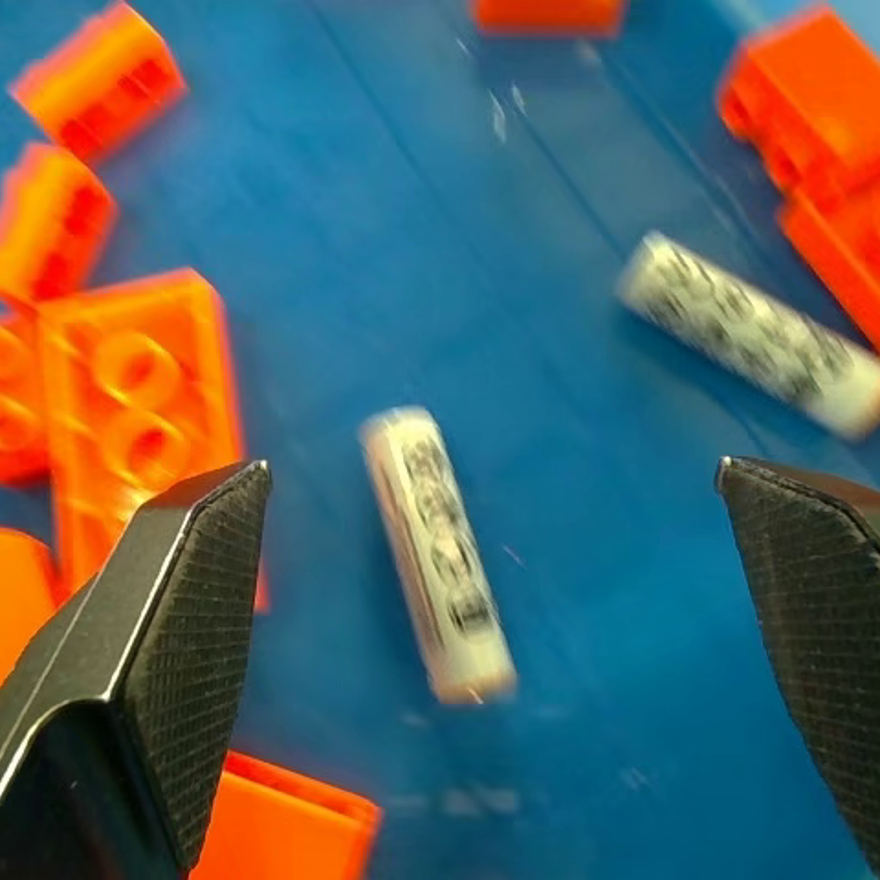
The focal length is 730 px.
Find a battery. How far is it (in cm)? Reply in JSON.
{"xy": [426, 523], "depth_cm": 11.3}
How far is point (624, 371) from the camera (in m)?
0.137
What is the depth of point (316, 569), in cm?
12.6
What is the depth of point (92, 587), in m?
0.067
